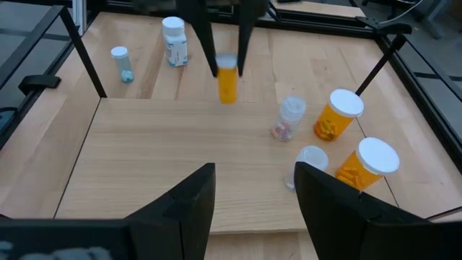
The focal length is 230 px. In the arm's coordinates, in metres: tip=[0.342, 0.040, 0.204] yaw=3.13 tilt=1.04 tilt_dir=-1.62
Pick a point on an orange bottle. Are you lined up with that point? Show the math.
Orange bottle: pixel (227, 84)
Going straight down, the gripper lands: below the image
Offset right in the image ~ -0.012 m
Offset up in the image ~ 0.160 m
Image right, in the arm's axes = (cos(yaw), sin(yaw)) = (cos(3.13), sin(3.13)) = (-1.000, 0.012)
Image up, in the arm's axes = (-sin(yaw), cos(yaw)) = (-0.012, -1.000)
Move = offset right * image right + offset up * image up = -0.012 * (-1.000, 0.012) + 0.160 * (-0.012, -1.000) = (0.010, -0.160) m
Target = tip + move = (0.342, 0.040) + (0.010, -0.160) = (0.352, -0.120) m
Length of the move = sqrt(0.010**2 + (-0.160)**2) = 0.160 m
Lined up (within 0.02 m)? 0.160 >= 0.02, so no
